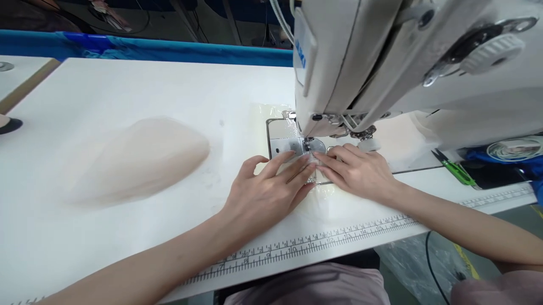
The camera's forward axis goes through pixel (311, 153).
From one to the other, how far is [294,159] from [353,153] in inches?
3.81

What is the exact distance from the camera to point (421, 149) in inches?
10.96

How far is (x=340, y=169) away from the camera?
190 mm

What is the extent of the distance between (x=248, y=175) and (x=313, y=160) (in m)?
0.110

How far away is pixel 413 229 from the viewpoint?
0.679 ft

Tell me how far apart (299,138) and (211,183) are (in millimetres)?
166

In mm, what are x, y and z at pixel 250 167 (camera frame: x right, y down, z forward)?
(-75, 23, 166)

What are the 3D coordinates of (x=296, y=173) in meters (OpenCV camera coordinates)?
(-0.022, 0.039, 0.194)

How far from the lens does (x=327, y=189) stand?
0.716ft

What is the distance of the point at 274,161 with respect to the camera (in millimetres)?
176

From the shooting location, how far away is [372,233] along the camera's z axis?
0.197 m

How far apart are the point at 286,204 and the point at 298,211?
50 millimetres

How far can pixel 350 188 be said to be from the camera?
19.4cm

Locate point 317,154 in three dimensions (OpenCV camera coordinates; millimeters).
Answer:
(10, 3, 236)

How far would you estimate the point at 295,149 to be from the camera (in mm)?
246

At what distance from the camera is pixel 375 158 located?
0.645 feet
